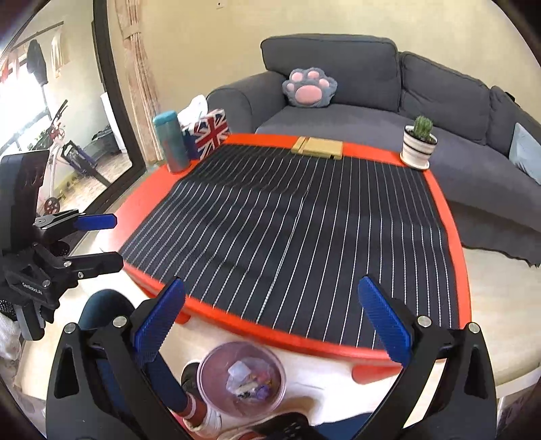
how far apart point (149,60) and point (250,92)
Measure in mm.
987 mm
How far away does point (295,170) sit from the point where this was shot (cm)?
45.2 cm
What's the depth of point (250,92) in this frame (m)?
0.722 m
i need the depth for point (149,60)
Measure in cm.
93.8 cm
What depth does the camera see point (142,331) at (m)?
0.061 m
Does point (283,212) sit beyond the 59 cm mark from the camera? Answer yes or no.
no
